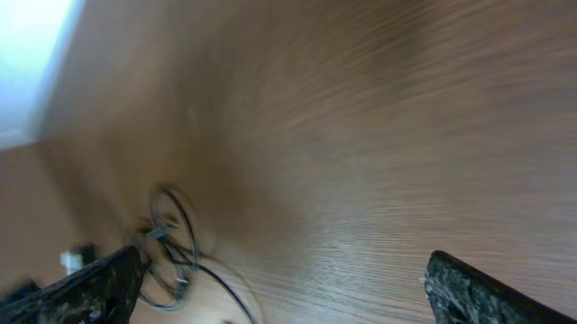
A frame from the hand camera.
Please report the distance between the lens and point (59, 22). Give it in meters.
about 0.402m

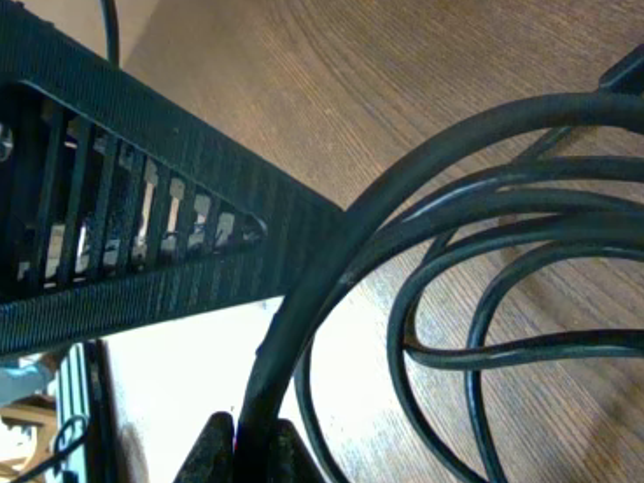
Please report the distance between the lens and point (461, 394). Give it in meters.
about 0.243m

